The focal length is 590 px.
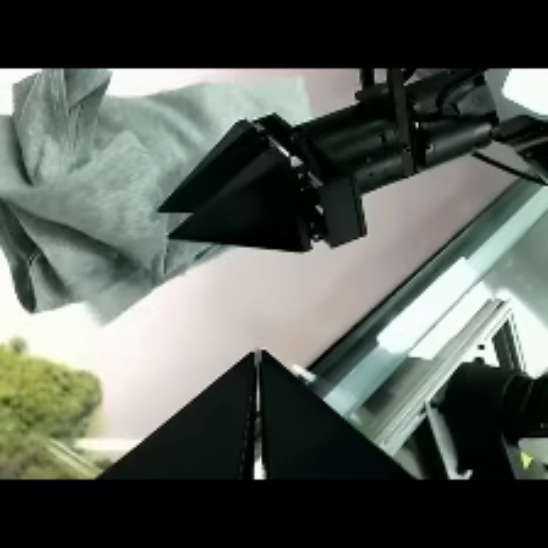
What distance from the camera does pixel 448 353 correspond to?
75.7 cm

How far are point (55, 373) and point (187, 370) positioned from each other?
11.4cm

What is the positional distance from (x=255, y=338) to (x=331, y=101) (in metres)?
0.249

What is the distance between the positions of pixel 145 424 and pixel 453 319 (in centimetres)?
47.0

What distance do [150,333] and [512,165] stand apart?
652mm

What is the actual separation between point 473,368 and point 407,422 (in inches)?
4.82

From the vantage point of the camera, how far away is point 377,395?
68.9 cm

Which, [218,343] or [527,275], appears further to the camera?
[527,275]

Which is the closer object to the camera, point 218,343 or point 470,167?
point 218,343

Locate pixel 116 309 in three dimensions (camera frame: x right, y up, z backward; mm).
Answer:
(-107, -21, -451)

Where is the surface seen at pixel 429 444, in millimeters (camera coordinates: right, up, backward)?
(217, -202, -732)

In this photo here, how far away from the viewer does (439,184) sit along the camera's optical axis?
0.740 metres

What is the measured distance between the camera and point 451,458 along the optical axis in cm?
73.6

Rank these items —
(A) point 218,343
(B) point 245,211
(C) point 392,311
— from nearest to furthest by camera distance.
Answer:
1. (B) point 245,211
2. (A) point 218,343
3. (C) point 392,311

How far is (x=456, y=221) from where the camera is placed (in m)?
0.775

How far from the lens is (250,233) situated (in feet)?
1.241

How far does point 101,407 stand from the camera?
17.56 inches

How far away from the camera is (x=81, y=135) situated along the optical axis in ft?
1.395

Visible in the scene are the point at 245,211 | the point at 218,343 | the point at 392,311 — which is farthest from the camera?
the point at 392,311

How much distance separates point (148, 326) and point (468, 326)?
0.499m

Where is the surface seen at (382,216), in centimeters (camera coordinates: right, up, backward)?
(14.5, 7.5, -67.0)

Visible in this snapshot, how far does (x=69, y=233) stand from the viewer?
42.2cm

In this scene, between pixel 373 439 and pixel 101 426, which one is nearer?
pixel 101 426
